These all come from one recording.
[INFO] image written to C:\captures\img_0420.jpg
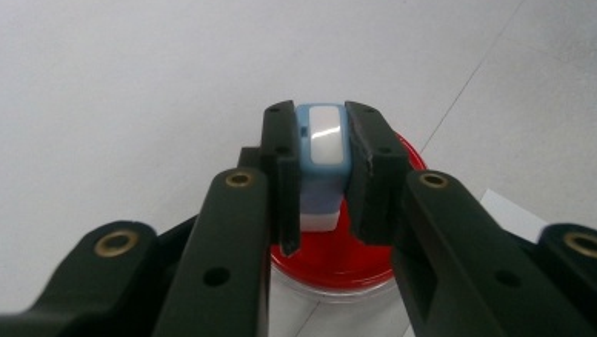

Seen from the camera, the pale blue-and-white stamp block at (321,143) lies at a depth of 9.4 centimetres.
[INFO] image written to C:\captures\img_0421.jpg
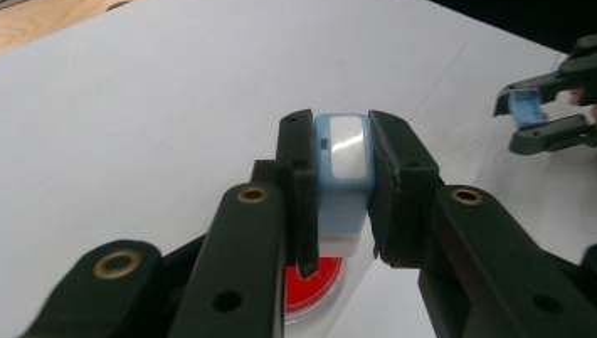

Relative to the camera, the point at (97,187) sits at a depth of 23.2 centimetres.
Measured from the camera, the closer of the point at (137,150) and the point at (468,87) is the point at (137,150).
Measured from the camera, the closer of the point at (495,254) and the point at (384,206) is the point at (495,254).
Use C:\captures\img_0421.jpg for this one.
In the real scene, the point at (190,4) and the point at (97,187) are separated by 23.4 centimetres, point to point.
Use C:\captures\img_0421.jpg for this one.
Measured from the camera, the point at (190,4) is 38.1 centimetres away.
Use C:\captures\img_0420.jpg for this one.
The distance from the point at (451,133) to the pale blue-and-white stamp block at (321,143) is 9.6 centimetres.
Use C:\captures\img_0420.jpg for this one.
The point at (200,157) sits 15.6 centimetres from the camera.
